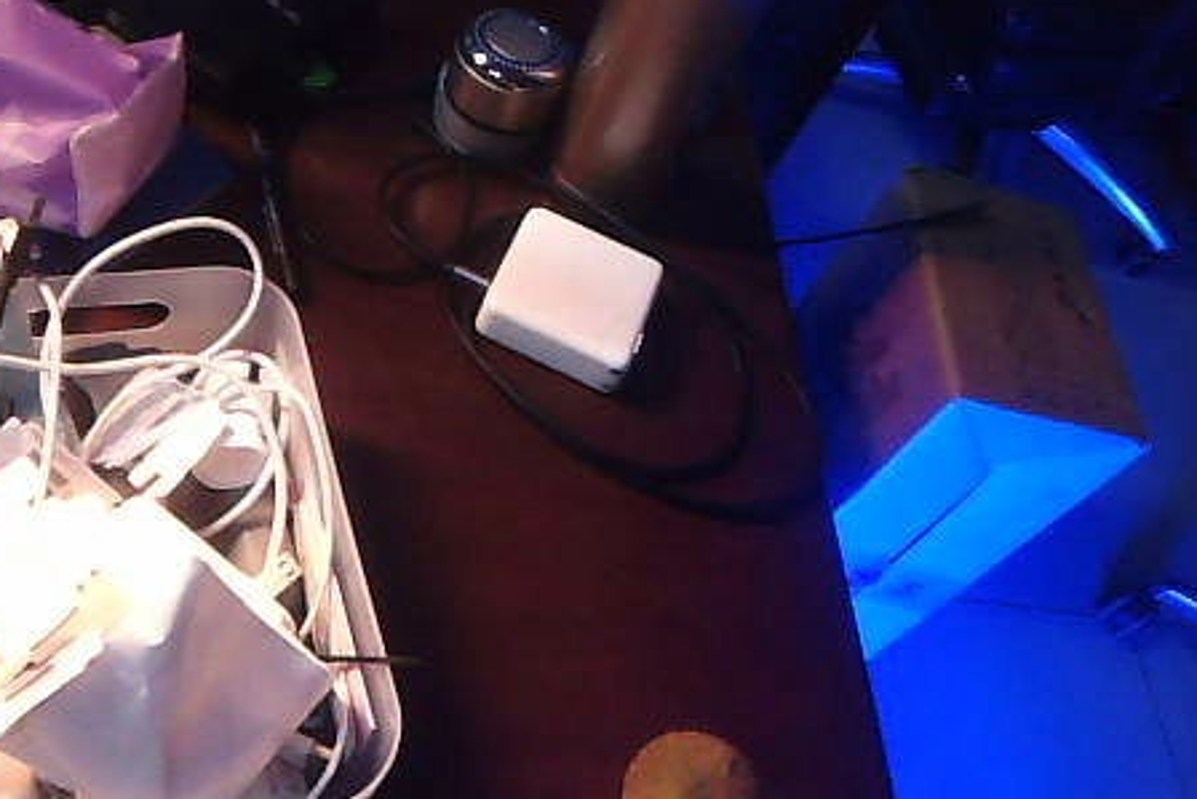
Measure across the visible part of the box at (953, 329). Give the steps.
Actual size ≈ 23.8 cm
Edges: (915, 168), (1007, 553)
Size in the image = √((1007 − 915)² + (553 − 168)²) = 396 px
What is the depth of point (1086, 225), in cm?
214.5
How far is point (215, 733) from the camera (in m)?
0.390
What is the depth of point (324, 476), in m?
0.455
